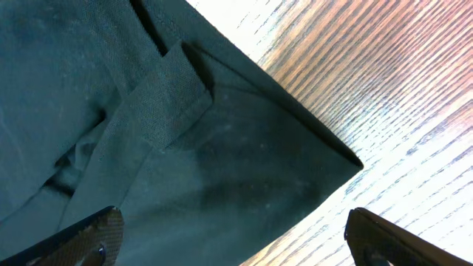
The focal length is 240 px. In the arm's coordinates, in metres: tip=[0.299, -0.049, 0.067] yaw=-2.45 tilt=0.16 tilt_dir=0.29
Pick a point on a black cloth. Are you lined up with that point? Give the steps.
Black cloth: at (168, 158)
Spot straight below the gripper: (250, 146)
Offset right in the image ~ -0.057 m
Offset up in the image ~ -0.012 m
Image right, in the arm's axes = (cos(yaw), sin(yaw)) = (cos(-2.45), sin(-2.45)) = (-0.770, -0.638)
Image up, in the arm's axes = (-sin(yaw), cos(yaw)) = (0.638, -0.770)
Move = offset right * image right + offset up * image up = -0.057 * (-0.770, -0.638) + (-0.012) * (0.638, -0.770) = (0.036, 0.046) m
Goal = tip + move = (0.299, -0.049) + (0.036, 0.046) = (0.335, -0.003) m
Length of the move = sqrt(0.036**2 + 0.046**2) = 0.058 m
Lined up (within 0.02 m)? 0.058 >= 0.02, so no
